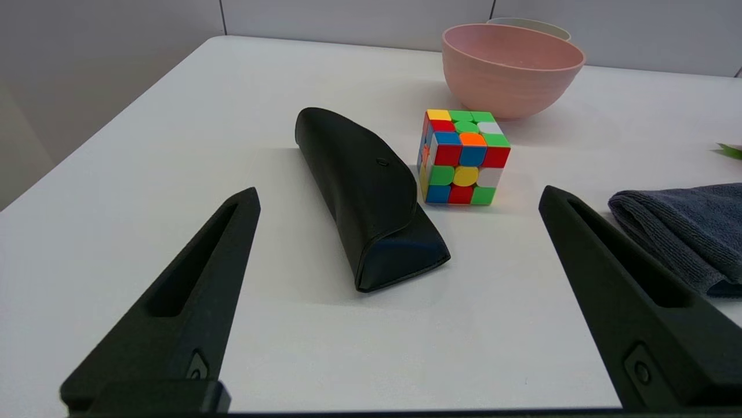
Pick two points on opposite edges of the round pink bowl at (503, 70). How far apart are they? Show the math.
True size: about 12.7 cm
Edges: (442, 62), (571, 82)
Size in pixels = sqrt((571 - 442)^2 + (82 - 62)^2) = 131 px
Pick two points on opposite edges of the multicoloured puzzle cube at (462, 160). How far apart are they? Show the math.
True size: about 7.3 cm
Edges: (461, 203), (465, 111)
Size in pixels = sqrt((465 - 461)^2 + (203 - 111)^2) = 92 px
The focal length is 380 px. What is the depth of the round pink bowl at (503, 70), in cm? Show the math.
Distance = focal length * true size / size in pixels = 380 * 12.7 / 131 = 36.8 cm
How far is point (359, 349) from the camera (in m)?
0.20
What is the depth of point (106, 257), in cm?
23.9
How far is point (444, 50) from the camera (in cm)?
38.5
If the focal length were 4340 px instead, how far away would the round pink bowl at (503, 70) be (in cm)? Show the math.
Distance = focal length * true size / size in pixels = 4340 * 12.7 / 131 = 420.7 cm
